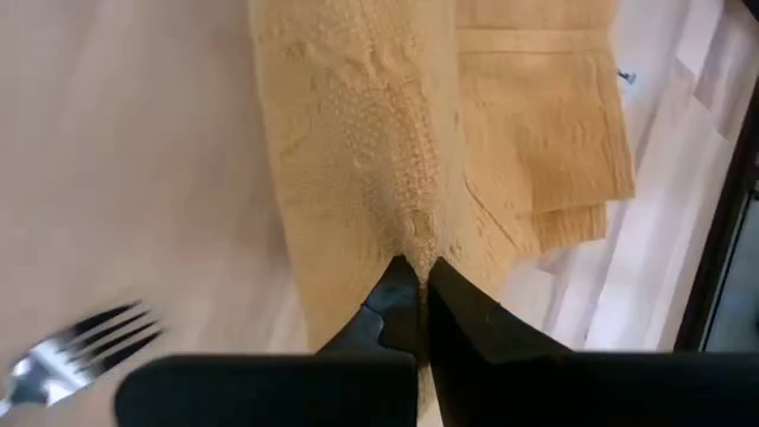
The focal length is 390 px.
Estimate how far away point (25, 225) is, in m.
0.166
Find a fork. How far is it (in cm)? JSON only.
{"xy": [71, 345], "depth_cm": 17.8}
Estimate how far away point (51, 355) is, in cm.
17.4
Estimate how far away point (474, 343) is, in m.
0.062
